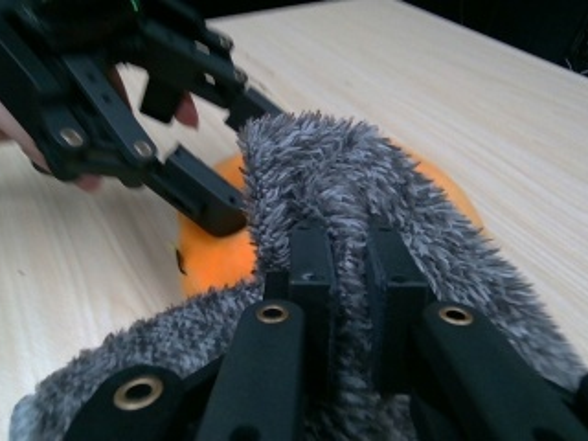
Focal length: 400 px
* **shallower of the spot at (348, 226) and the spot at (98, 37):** The spot at (348, 226)
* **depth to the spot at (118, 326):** 20.4 centimeters
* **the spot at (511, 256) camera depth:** 24.7 centimeters
